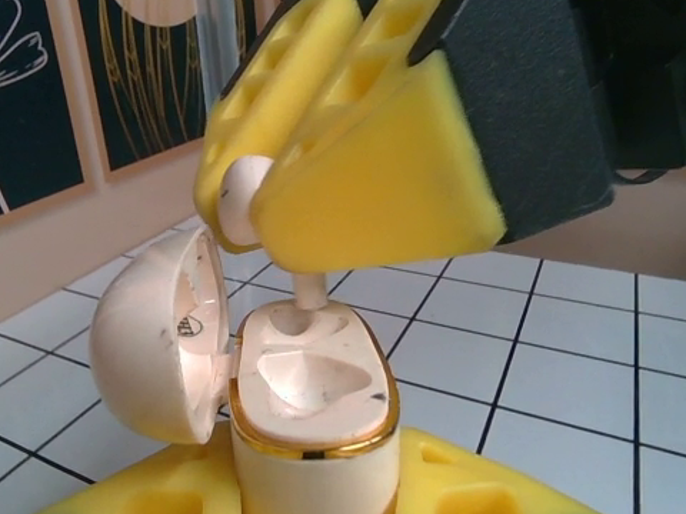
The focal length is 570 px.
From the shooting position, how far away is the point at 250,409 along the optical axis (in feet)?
0.23

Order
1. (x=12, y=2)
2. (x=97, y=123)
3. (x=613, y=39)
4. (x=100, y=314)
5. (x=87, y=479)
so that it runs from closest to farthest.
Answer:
(x=100, y=314)
(x=613, y=39)
(x=87, y=479)
(x=12, y=2)
(x=97, y=123)

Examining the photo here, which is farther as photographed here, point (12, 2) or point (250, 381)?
point (12, 2)

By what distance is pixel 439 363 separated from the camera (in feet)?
1.68

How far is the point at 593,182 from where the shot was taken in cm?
10.8

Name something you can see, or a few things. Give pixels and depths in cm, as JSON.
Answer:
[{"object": "cream charging case", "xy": [310, 460], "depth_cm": 6.3}]

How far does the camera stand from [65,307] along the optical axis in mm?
607

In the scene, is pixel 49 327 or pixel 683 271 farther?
pixel 683 271

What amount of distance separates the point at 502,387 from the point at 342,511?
0.44 meters

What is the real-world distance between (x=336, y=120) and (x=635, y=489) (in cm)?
39.5

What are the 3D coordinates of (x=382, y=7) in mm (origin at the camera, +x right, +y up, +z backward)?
(7, 45, -101)

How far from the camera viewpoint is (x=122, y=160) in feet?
2.33

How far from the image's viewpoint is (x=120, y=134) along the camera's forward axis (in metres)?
0.70

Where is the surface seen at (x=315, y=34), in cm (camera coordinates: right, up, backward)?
(-0.6, 4.7, -11.9)

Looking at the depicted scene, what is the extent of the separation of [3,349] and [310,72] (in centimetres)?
54.8

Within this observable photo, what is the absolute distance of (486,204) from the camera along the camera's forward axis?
3.60 inches

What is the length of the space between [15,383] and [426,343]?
1.245ft

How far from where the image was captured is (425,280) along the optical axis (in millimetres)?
657
